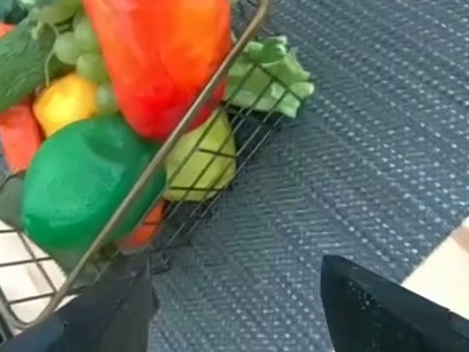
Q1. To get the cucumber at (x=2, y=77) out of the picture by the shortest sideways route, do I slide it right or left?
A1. Left.

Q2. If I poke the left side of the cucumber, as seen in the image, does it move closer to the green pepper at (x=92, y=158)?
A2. Yes.

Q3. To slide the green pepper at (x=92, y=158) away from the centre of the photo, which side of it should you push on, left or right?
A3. Right.

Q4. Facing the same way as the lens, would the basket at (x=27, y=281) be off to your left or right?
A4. Left.

